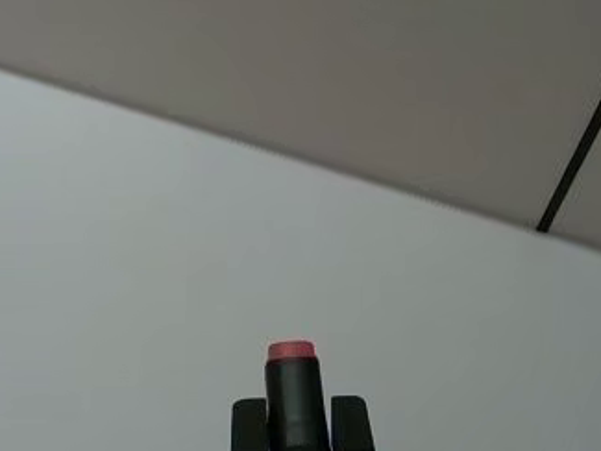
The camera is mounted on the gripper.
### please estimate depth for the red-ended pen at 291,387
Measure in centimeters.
15.3 cm

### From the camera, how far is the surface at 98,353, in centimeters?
29.0 cm

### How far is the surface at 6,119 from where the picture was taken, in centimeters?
36.2 cm

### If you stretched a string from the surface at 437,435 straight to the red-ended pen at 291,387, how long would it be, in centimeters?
15.8 cm

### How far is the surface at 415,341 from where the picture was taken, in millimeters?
319 mm

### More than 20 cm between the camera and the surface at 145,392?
yes

